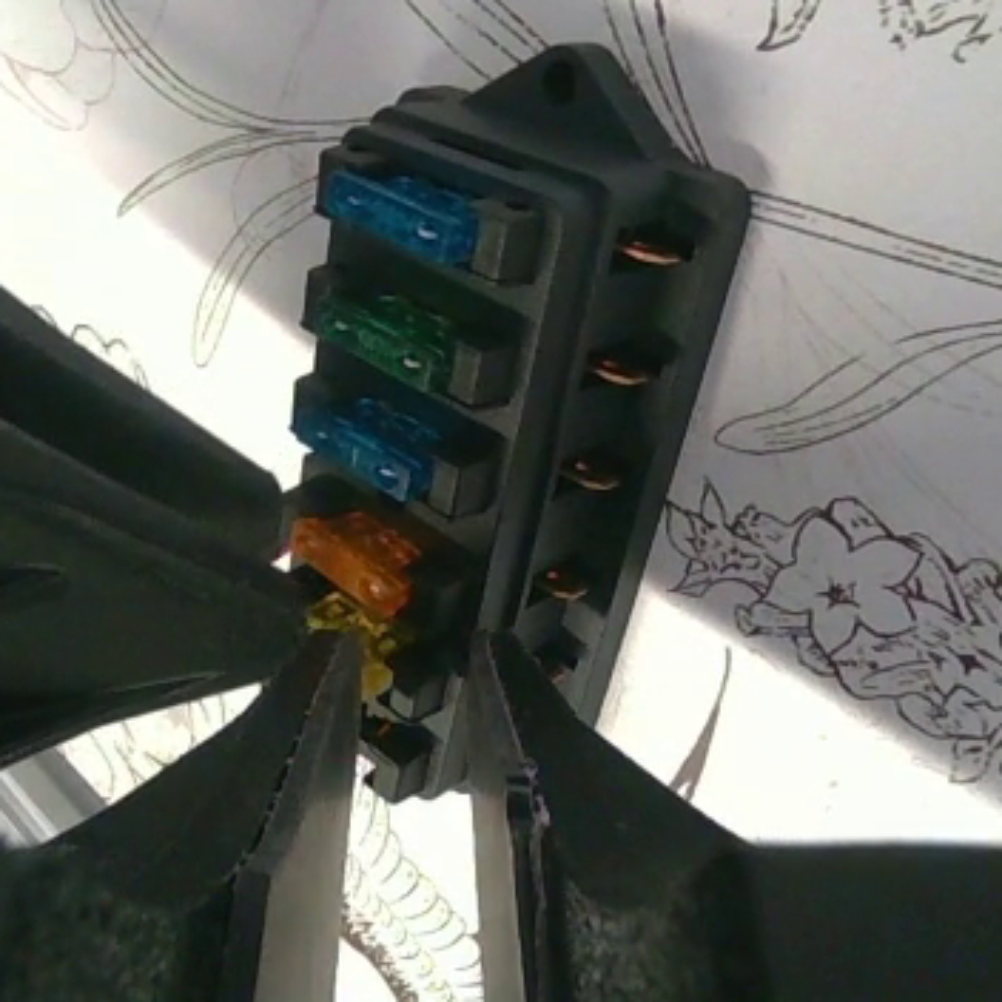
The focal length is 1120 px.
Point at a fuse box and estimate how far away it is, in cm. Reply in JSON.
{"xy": [516, 291], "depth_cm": 12.9}
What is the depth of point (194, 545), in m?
0.138
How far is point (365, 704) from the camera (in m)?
0.161
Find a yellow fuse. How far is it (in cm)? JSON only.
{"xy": [340, 610], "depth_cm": 15.4}
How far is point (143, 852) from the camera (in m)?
0.075
